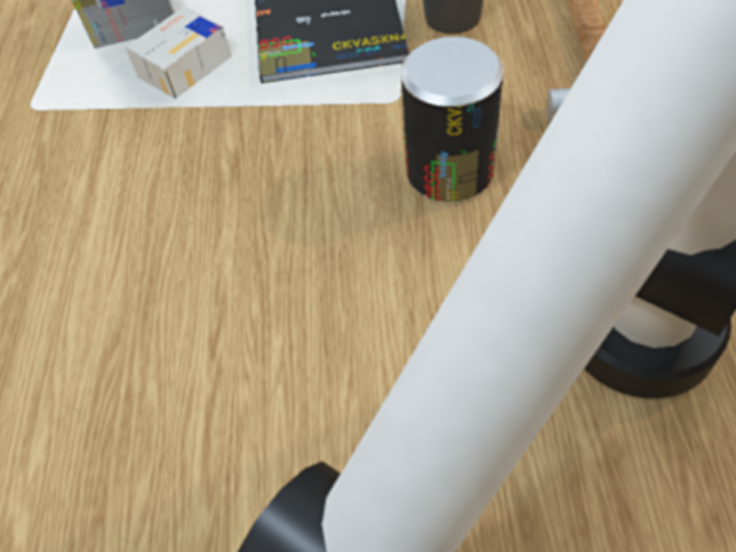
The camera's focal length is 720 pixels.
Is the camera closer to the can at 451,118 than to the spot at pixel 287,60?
Yes.
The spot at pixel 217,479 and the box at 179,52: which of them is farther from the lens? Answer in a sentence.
The box at 179,52 lies farther out.
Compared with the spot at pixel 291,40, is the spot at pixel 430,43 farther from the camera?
No.
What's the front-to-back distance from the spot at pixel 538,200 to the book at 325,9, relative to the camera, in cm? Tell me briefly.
49.0 cm behind.
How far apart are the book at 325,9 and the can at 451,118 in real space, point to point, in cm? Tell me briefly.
Straight line: 29.7 cm.
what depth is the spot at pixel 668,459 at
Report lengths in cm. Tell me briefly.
Around 45.3 cm.
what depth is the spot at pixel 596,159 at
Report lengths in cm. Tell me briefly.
24.2 cm, roughly.
